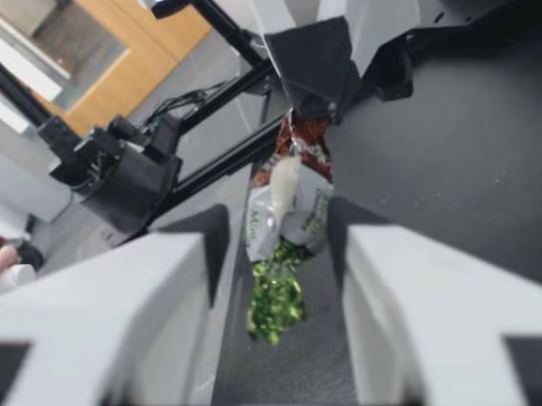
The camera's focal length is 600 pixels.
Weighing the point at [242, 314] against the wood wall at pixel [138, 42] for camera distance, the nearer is the point at [242, 314].
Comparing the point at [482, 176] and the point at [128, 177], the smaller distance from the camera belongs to the point at [482, 176].
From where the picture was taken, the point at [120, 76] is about 3752 millimeters away.
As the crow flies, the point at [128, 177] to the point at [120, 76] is 3176 millimeters.
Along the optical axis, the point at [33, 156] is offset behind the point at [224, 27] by 2855 millimeters.
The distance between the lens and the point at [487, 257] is 367 millimeters.
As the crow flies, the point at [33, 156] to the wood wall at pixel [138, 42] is 963 millimeters.
